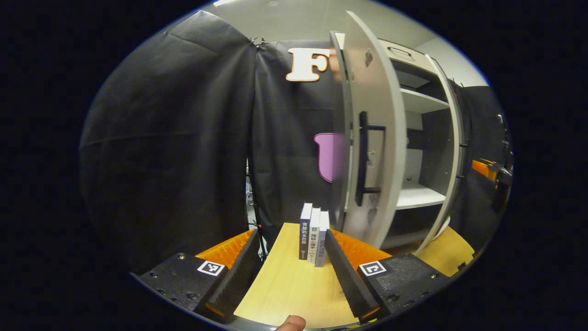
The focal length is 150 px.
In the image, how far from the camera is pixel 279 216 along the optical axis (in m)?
0.87

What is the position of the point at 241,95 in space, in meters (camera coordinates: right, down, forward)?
(-0.246, -0.394, 0.593)

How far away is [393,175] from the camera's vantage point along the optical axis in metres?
0.15

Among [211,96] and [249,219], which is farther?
[249,219]

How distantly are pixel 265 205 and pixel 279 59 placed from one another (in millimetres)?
995

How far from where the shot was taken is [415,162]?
1.881ft

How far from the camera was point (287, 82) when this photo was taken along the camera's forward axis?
682 millimetres

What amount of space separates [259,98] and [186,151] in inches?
20.68

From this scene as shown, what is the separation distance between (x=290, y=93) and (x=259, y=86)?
18.2 cm

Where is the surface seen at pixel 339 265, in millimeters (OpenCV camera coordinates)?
(35, 82, 82)

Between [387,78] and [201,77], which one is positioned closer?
[387,78]

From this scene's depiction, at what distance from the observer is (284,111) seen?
2.388 feet

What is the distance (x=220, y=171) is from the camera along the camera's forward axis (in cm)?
51.8

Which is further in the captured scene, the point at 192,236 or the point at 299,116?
the point at 299,116

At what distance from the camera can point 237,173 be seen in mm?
636

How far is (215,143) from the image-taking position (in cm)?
47.3

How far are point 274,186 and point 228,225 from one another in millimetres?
357

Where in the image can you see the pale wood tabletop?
(285, 285)
